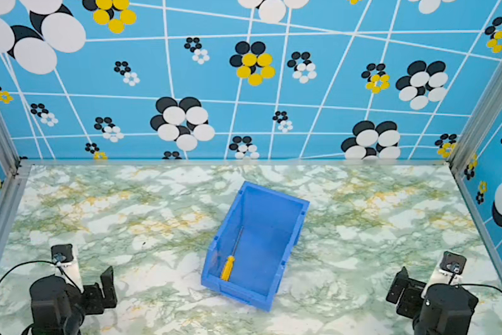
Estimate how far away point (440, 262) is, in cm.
78.3
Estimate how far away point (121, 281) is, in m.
1.00
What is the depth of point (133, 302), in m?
0.98
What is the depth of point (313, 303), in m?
0.97
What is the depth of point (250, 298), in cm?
91.9
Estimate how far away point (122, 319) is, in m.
0.95
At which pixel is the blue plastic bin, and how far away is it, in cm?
(260, 228), 108.4 cm
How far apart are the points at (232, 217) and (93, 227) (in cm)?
34.5
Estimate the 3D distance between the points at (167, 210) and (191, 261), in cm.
15.4
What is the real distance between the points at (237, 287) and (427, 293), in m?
0.36
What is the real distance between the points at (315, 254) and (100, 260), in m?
0.48
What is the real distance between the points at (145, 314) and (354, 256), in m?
0.48
